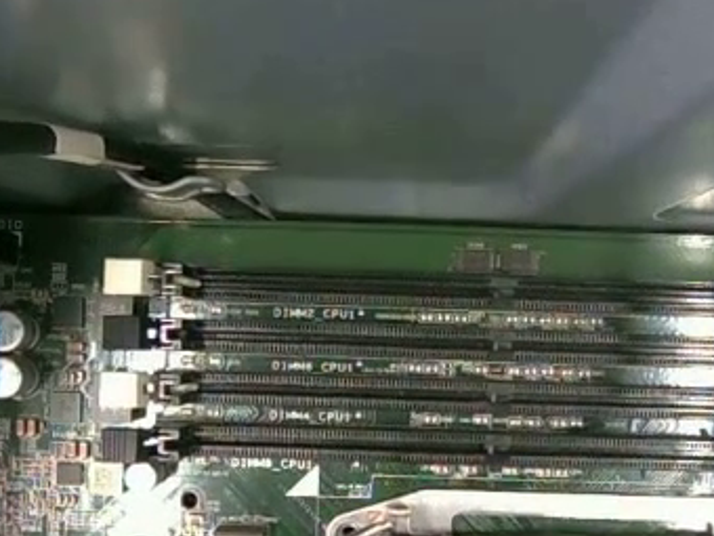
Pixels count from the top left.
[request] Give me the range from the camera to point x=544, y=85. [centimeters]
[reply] Depth: 9.5 cm.
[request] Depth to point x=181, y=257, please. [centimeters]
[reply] Roughly 17.1 cm.
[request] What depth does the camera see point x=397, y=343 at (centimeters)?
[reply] Estimated at 16.7 cm.
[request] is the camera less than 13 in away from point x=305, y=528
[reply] Yes
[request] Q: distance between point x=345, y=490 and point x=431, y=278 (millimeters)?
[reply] It's about 47 mm.
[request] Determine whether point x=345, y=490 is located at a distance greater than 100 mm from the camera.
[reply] Yes
